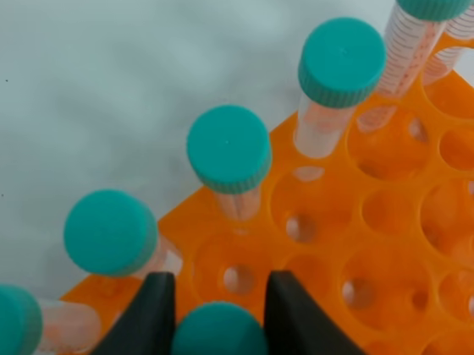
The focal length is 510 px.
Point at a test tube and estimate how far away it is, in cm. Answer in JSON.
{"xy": [217, 348], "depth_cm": 9.6}
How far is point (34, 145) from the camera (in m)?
0.253
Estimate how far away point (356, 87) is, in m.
0.125
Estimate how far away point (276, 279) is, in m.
0.110
